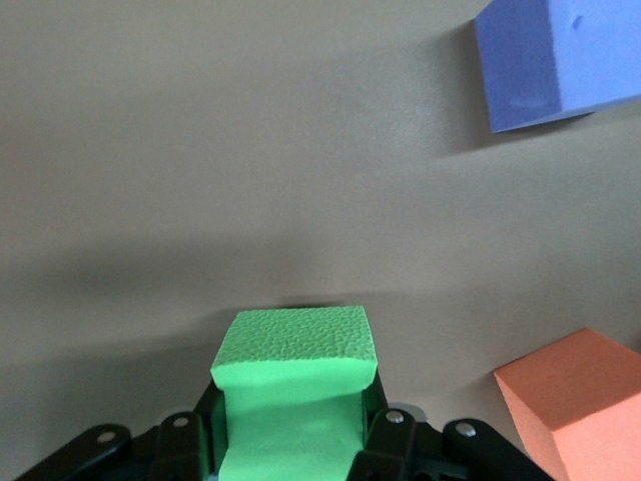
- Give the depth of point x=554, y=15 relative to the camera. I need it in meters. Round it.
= 0.15
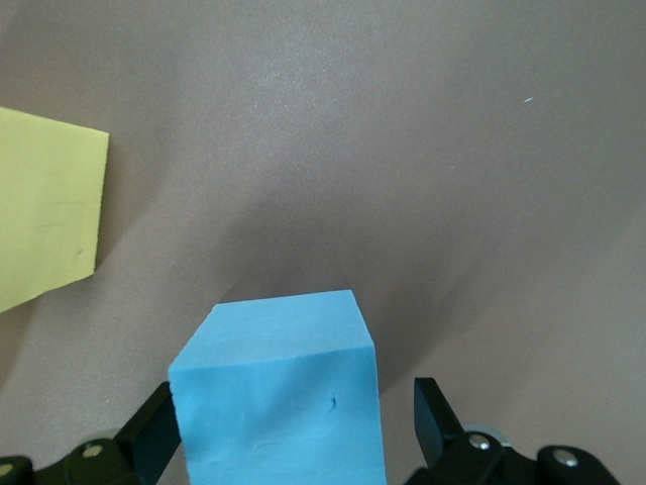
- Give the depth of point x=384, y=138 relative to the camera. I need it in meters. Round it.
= 0.16
